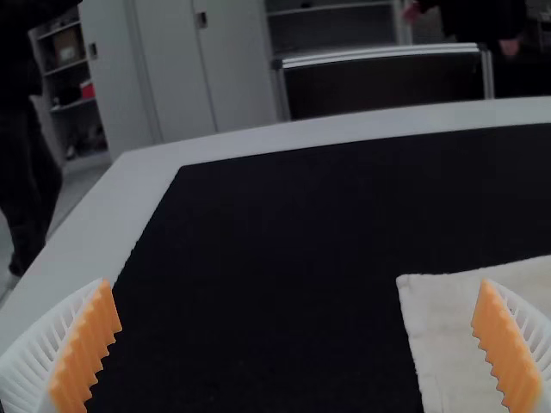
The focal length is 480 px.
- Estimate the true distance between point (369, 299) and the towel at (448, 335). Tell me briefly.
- Measured point to point, point (369, 299) and the towel at (448, 335) are 3.7 inches apart.
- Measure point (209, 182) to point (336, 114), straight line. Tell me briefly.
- In the real scene, point (209, 182) and point (336, 114) are separated by 37.1 inches, point to point.
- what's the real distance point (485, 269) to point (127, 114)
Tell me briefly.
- Measured in 3D, the distance from point (485, 269) to point (127, 114) is 128.6 inches.
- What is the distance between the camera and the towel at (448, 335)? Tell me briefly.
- In this image, the depth of the towel at (448, 335) is roughly 14.9 inches.
